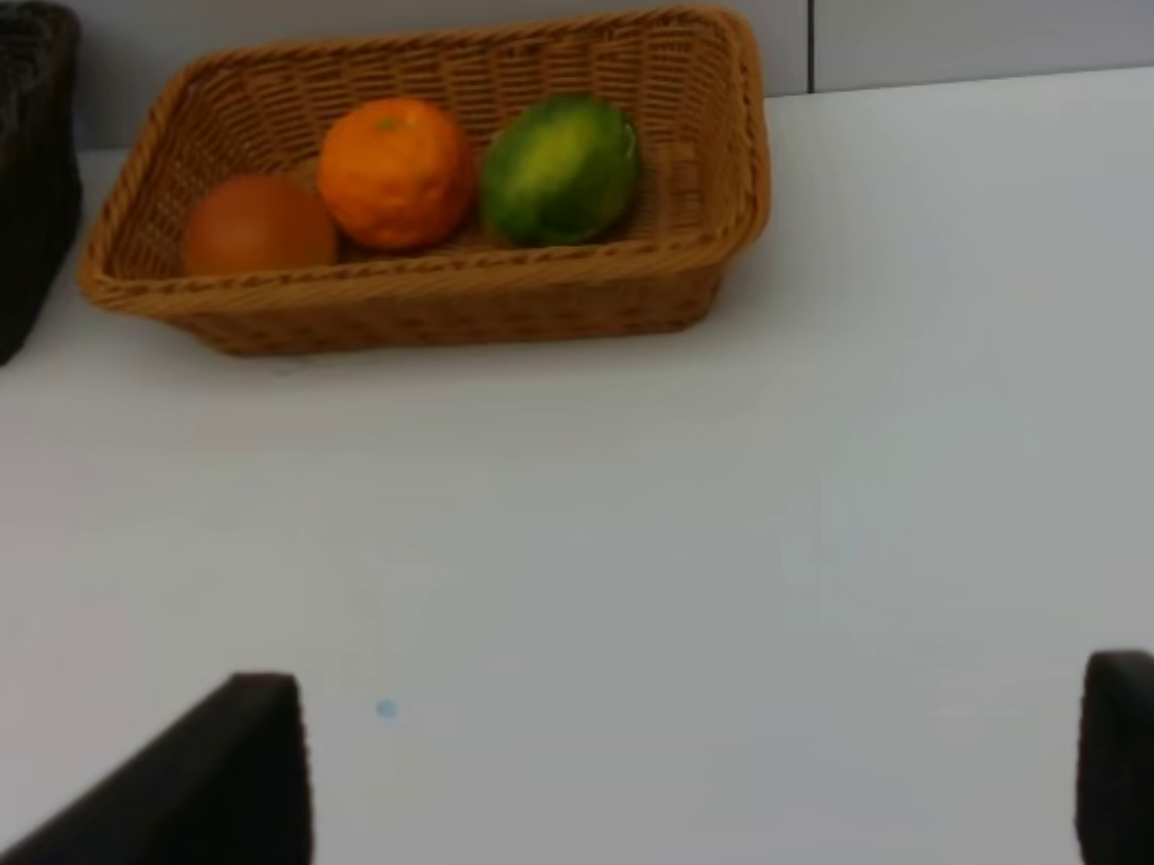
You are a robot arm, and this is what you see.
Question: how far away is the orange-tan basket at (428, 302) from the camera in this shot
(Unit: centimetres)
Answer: 51.1

